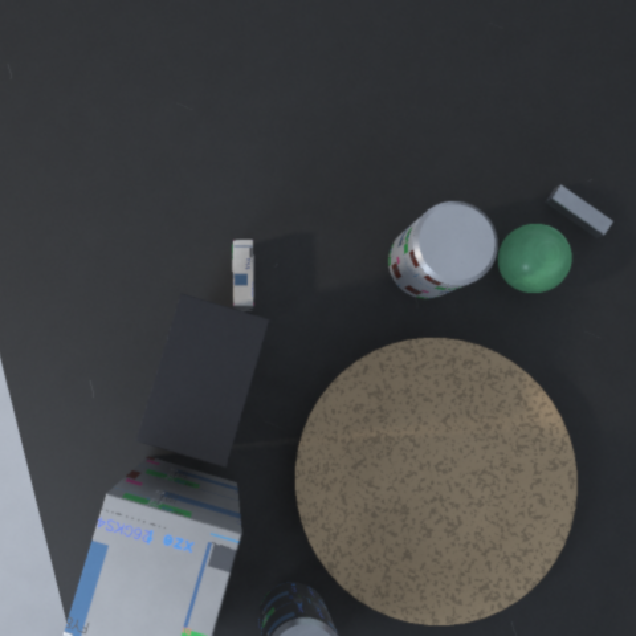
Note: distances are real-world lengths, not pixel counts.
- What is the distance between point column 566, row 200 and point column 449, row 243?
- about 183 mm
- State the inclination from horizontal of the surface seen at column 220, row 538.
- about 0°
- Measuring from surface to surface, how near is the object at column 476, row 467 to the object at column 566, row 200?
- about 161 mm
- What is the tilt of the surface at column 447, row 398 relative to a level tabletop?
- about 2°
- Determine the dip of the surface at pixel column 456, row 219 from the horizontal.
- about 0°
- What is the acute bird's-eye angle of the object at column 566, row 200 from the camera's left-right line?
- about 35°
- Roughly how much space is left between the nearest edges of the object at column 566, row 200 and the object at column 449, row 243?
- about 102 mm
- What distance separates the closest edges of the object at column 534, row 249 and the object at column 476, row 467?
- about 65 mm
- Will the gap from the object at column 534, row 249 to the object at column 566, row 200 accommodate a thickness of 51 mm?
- no
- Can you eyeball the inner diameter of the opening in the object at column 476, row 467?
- about 263 mm
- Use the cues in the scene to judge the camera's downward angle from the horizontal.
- about 82°
